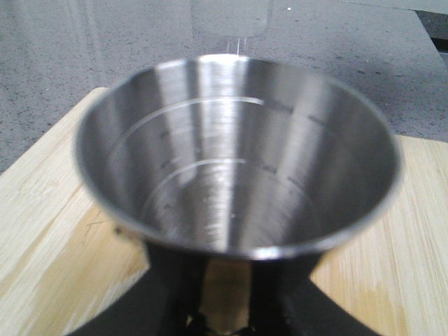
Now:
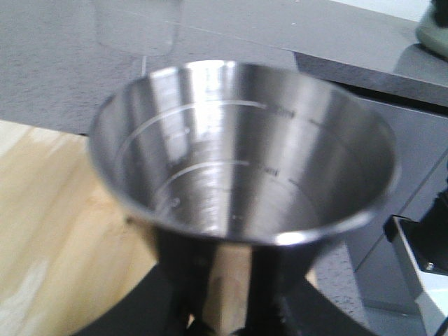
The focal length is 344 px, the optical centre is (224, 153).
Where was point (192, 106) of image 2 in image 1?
moved
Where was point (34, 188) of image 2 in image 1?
hidden
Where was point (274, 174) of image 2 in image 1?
moved
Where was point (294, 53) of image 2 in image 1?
[416, 12]
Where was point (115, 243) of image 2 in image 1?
hidden
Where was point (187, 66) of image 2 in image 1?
moved
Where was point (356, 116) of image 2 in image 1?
moved
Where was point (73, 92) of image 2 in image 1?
hidden
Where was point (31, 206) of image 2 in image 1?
hidden
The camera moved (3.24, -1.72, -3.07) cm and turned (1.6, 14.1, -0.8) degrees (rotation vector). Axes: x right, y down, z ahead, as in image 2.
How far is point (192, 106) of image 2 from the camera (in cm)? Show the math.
Same point in image 1: it moved, so can't triangulate
Depth by eye ≈ 10.5 cm
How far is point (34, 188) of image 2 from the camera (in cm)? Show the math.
Same point in image 1: hidden, so can't triangulate
Depth by eye ≈ 23.7 cm
